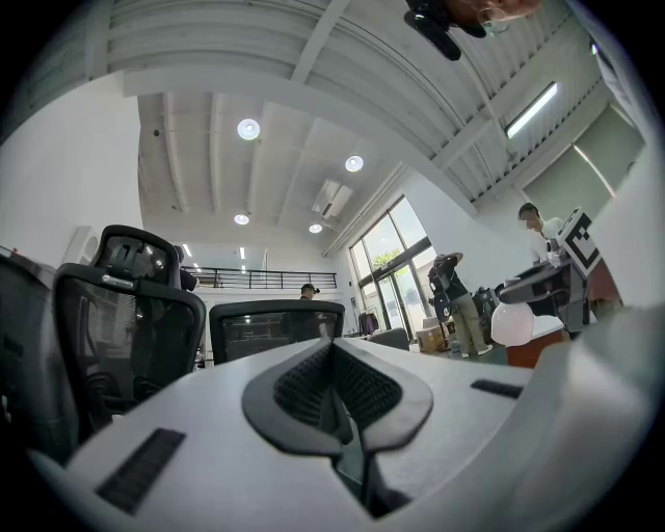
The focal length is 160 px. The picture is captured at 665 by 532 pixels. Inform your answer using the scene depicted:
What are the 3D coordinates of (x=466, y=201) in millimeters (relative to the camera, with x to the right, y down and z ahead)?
(2527, -1181, 2290)

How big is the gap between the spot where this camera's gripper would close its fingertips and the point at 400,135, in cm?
205.7

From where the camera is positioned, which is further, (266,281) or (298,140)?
(266,281)

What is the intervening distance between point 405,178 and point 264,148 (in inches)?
167.91

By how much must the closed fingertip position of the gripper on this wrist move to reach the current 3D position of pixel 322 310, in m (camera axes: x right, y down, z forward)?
(-0.041, 0.118, 0.451)

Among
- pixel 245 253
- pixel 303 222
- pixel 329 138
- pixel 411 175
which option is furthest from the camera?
pixel 303 222

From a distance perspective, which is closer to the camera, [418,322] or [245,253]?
[418,322]

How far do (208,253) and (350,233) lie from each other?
217.51 inches

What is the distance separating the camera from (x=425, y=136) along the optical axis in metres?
1.383

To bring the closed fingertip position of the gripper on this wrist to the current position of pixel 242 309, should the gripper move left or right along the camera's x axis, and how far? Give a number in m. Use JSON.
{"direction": "left", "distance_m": 0.267}

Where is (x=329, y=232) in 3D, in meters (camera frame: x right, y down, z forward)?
(-0.085, -1.477, 7.217)

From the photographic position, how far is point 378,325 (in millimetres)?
5186

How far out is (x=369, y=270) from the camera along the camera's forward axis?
5.903 meters

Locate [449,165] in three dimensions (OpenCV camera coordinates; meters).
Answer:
(1.725, -1.440, 1.746)

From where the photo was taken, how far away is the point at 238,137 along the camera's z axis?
10.259ft

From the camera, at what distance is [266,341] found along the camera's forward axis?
17.83 inches

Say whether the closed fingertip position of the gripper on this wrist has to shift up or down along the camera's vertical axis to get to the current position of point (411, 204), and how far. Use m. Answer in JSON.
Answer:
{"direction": "up", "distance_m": 1.770}

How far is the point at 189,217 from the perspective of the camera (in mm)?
4407

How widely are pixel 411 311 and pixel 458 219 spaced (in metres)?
2.791

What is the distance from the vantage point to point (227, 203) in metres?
4.837

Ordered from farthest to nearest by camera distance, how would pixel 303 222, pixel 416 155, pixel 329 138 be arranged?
pixel 303 222 → pixel 329 138 → pixel 416 155

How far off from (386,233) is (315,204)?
2.716 metres

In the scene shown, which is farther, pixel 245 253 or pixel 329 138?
pixel 245 253

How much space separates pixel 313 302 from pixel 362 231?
19.068 ft

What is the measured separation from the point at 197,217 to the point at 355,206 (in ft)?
19.518

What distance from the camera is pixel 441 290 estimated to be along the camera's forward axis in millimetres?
2158

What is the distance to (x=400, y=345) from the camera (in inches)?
28.67
